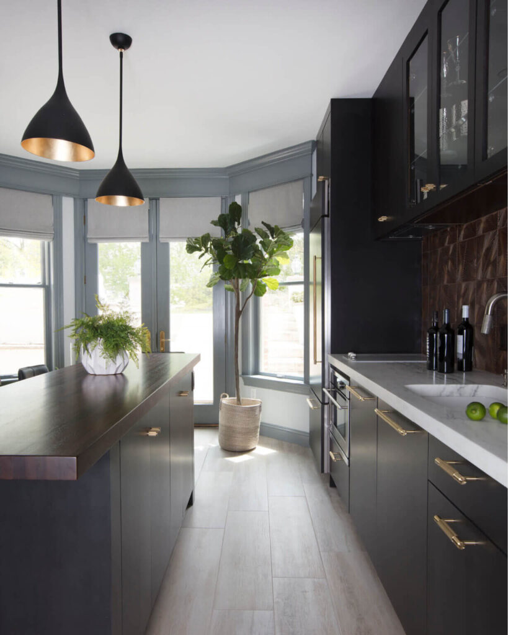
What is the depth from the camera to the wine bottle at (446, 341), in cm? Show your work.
Edges: (447, 308), (445, 373)
Physical span parallel to the image plane: about 32.6 cm
Span in pixels = sqrt((447 - 445)^2 + (373 - 308)^2) = 65 px
Focal length: about 440 px
Distance = focal length * physical span / span in pixels = 440 * 32.6 / 65 = 220.7 cm
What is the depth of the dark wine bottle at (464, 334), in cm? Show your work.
Edges: (465, 305), (464, 372)
Physical span parallel to the image plane: about 33.6 cm
Span in pixels = sqrt((465 - 464)^2 + (372 - 305)^2) = 67 px
Distance = focal length * physical span / span in pixels = 440 * 33.6 / 67 = 220.7 cm
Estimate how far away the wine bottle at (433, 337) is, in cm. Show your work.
Edges: (433, 313), (431, 370)
Physical span parallel to the image plane: about 30.0 cm
Span in pixels = sqrt((433 - 431)^2 + (370 - 313)^2) = 57 px
Distance = focal length * physical span / span in pixels = 440 * 30.0 / 57 = 231.6 cm
